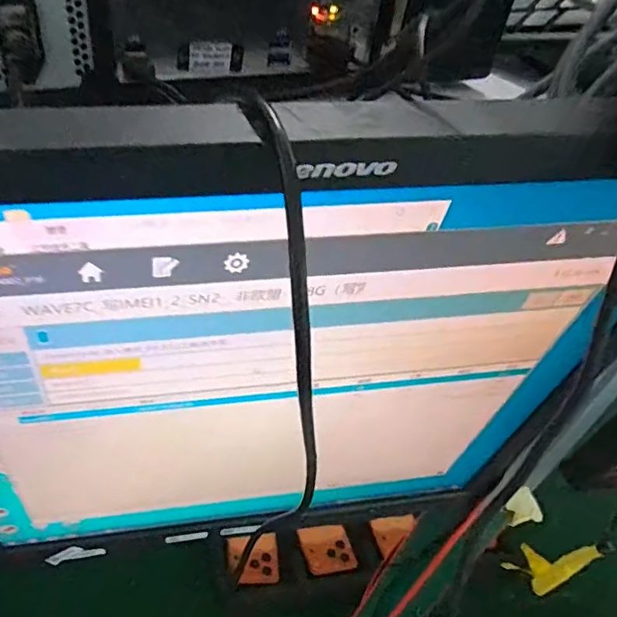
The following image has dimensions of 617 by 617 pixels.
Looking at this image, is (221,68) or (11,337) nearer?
(11,337)

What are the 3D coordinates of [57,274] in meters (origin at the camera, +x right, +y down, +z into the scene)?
(-0.089, -0.012, 0.172)

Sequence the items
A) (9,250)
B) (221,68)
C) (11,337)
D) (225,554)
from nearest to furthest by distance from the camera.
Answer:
1. (9,250)
2. (11,337)
3. (221,68)
4. (225,554)

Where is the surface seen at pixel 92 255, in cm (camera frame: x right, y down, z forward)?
(-7.6, -1.8, 17.3)

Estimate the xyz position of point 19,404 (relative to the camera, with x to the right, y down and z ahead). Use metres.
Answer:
(-0.133, 0.044, 0.216)

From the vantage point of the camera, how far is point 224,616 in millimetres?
718

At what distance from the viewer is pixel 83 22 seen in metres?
0.273

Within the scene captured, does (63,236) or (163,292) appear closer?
(63,236)

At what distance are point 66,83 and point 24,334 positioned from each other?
0.555 feet

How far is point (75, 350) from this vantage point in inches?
7.90

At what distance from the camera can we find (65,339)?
19.6cm

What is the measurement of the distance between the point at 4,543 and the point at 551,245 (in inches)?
13.99

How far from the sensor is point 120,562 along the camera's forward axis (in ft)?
2.169

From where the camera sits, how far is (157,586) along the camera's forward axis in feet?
2.235

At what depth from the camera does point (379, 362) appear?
10.59 inches

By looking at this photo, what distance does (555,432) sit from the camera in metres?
0.384

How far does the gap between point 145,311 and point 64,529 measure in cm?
21.1

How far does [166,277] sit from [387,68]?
0.248 meters

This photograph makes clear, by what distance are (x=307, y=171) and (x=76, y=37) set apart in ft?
0.630

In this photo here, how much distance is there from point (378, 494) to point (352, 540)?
0.531 m

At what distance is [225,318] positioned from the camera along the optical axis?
0.213m

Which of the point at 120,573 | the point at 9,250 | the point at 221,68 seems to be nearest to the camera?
the point at 9,250
